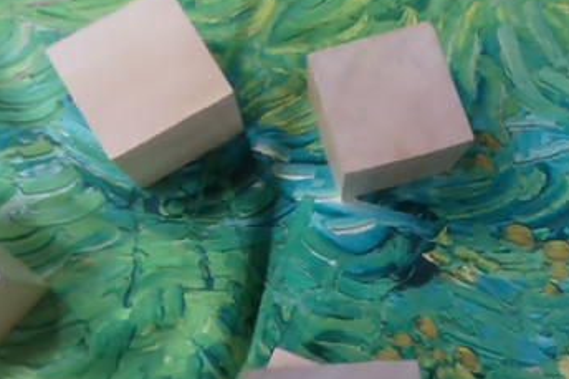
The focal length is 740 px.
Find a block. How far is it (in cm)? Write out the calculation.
Position in the image: (139, 73)
Edge pixels: (107, 17), (191, 161)
Size in the image = sqrt((191 - 107)^2 + (161 - 17)^2) = 167 px
Actual size ≈ 7.7 cm
Depth = focal length * actual size / size in the image = 740 * 7.7 / 167 = 34.1 cm
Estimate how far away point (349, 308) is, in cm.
36.6
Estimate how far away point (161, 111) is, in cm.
32.1
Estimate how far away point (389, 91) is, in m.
0.325
